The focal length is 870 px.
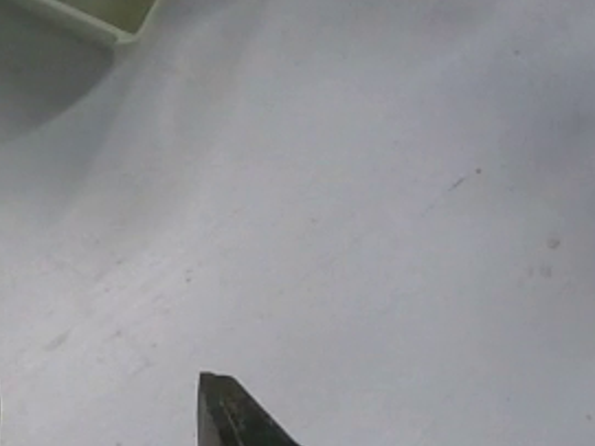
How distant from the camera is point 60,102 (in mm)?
374

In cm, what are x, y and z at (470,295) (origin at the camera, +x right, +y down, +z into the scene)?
(7.6, 3.3, 40.7)

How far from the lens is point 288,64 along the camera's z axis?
1.379 ft

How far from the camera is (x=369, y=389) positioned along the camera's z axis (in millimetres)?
373

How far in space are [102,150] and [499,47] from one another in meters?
0.212

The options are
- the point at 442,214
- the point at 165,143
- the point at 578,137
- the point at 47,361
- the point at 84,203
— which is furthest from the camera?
the point at 578,137

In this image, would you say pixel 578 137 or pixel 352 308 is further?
pixel 578 137

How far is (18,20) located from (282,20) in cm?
12.6

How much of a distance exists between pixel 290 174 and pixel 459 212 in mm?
82

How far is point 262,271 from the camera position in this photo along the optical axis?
37.7 cm

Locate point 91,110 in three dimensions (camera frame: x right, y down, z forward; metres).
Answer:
(-0.091, -0.050, 0.378)

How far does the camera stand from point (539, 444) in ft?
1.280

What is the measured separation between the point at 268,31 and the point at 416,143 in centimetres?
8.7

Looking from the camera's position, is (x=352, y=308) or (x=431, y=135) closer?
(x=352, y=308)

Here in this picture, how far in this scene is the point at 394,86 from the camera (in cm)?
43.5

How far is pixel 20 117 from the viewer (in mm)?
365

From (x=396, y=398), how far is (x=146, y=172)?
145mm

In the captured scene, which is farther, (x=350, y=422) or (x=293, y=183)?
(x=293, y=183)

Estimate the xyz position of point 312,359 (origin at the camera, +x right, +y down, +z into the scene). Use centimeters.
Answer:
(0.6, 5.8, 37.0)

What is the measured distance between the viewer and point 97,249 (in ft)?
1.165

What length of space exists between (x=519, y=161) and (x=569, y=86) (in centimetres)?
5.5

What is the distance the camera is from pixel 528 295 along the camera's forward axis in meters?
0.417

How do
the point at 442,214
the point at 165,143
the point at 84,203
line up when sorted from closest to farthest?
the point at 84,203 → the point at 165,143 → the point at 442,214
